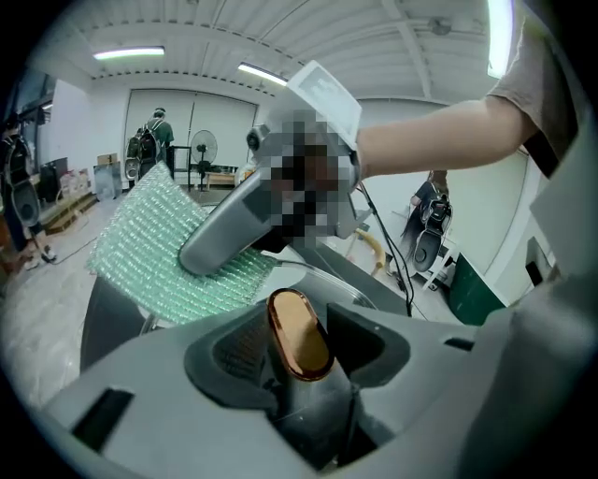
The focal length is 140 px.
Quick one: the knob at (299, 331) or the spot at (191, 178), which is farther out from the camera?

Checking the spot at (191, 178) against the knob at (299, 331), the farther from the camera turns out to be the spot at (191, 178).

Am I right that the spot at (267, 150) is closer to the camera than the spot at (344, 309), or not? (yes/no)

No.

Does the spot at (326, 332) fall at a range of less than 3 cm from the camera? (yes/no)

No.

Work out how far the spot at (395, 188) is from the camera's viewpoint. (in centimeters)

In camera coordinates, the spot at (395, 188) has a depth of 214.8 cm.

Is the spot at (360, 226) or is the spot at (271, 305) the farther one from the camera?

Depth comparison of the spot at (360, 226) and the spot at (271, 305): the farther is the spot at (360, 226).

